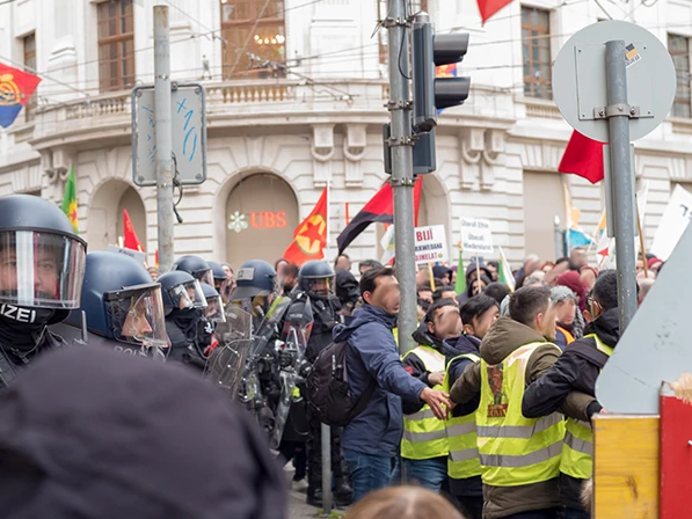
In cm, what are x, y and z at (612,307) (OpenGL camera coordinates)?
(127, -23, -565)

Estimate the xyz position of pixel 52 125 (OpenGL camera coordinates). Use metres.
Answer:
(-6.94, 3.17, -27.53)

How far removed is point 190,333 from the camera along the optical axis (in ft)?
28.7

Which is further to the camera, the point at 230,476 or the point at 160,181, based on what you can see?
the point at 160,181

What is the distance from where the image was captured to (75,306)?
3.71 meters

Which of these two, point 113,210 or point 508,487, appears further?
point 113,210

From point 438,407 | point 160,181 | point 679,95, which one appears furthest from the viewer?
point 679,95

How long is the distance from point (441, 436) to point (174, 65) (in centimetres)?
2042

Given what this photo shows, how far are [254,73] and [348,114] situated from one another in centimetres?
249

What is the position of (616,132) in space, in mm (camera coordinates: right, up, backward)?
(1075, 506, -4707)

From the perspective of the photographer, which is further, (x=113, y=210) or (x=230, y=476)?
(x=113, y=210)

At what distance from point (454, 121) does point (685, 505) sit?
946 inches

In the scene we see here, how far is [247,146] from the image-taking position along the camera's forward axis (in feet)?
85.7

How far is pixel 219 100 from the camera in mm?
25709

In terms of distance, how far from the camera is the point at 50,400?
3.45 feet

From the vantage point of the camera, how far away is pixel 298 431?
33.8 feet

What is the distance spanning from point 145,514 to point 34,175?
2951cm

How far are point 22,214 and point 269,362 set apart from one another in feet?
22.6

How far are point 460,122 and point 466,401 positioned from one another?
20.7 m

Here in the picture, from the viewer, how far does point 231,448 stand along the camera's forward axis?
1.06 metres

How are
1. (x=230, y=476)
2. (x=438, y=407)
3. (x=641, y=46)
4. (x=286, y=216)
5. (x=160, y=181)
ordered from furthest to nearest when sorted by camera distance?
(x=286, y=216), (x=160, y=181), (x=438, y=407), (x=641, y=46), (x=230, y=476)

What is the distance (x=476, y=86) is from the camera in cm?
2708

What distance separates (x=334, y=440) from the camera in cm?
968
